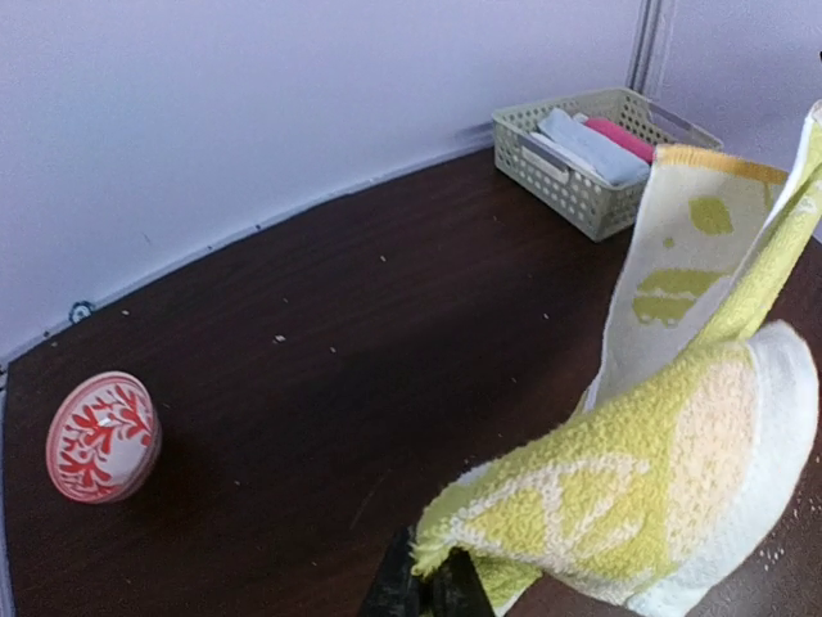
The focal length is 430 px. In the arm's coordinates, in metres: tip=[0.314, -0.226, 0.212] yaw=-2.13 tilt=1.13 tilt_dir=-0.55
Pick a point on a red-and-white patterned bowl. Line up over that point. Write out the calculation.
Red-and-white patterned bowl: pixel (104, 433)
Going straight down, the gripper lands at: (426, 545)
Gap right in the picture ≈ -0.291 m
Gap up in the picture ≈ 0.100 m
Picture right, in the arm's axes = (cos(yaw), sin(yaw)) = (cos(-2.13), sin(-2.13)) = (-0.531, -0.848)
Picture up, in the arm's axes = (-sin(yaw), cos(yaw)) = (0.848, -0.531)
Move = gap right · picture right + gap up · picture up = -0.291 · (-0.531, -0.848) + 0.100 · (0.848, -0.531) = (0.239, 0.194) m
New position = tip + move = (0.314, -0.226) + (0.239, 0.194) = (0.553, -0.032) m
Length of the move = √(0.239² + 0.194²) = 0.308 m
Lined up already (within 0.02 m)? 0.308 ≥ 0.02, so no
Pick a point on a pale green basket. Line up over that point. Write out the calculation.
Pale green basket: pixel (597, 208)
Going straight down, the gripper lands at: (426, 545)
Gap right in the picture ≈ 0.181 m
Gap up in the picture ≈ 0.352 m
Picture right, in the arm's axes = (cos(yaw), sin(yaw)) = (cos(-2.13), sin(-2.13)) = (-0.531, -0.848)
Picture up, in the arm's axes = (-sin(yaw), cos(yaw)) = (0.848, -0.531)
Move = gap right · picture right + gap up · picture up = 0.181 · (-0.531, -0.848) + 0.352 · (0.848, -0.531) = (0.202, -0.340) m
New position = tip + move = (0.314, -0.226) + (0.202, -0.340) = (0.516, -0.566) m
Length of the move = √(0.202² + (-0.340)²) = 0.395 m
Lined up already (within 0.02 m)? 0.395 ≥ 0.02, so no
